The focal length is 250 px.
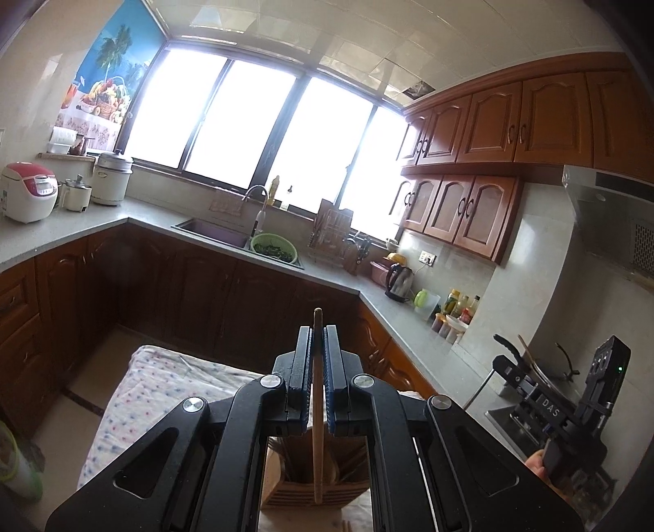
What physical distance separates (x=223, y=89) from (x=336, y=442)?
2.313 metres

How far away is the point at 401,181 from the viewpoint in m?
1.897

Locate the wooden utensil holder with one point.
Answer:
(299, 491)

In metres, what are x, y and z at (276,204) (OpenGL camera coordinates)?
(-0.286, 0.475, -1.820)

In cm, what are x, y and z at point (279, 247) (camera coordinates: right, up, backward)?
(-23.1, 13.8, -164.3)

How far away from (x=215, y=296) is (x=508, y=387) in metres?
1.500

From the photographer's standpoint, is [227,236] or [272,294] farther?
[227,236]

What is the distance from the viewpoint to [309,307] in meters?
1.441

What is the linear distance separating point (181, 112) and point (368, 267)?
6.644ft

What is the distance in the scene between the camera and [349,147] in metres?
1.952

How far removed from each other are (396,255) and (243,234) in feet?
3.770

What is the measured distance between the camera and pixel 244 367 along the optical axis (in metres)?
1.503

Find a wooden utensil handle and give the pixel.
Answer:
(317, 430)

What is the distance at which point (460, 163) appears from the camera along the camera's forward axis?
1.112 metres

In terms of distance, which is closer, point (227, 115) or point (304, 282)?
point (304, 282)

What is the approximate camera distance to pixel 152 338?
4.422 feet

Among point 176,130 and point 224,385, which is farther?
point 176,130

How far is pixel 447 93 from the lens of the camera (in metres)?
1.211

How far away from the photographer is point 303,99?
176.6 cm
